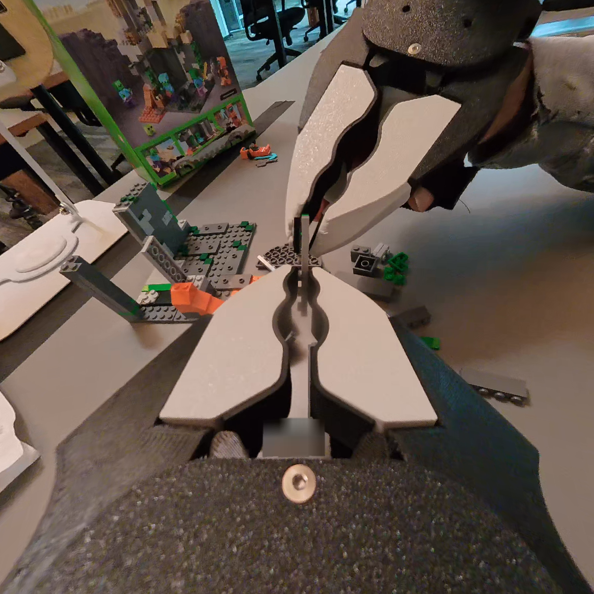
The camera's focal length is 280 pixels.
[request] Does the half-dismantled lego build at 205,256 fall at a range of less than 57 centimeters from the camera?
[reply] yep
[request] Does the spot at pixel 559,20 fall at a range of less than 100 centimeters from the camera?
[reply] yep
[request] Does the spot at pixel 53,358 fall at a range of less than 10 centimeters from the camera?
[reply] nope
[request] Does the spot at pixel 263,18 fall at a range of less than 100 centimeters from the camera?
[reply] nope
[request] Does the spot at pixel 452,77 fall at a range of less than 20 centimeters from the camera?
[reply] yep
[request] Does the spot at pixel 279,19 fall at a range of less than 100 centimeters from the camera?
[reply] nope
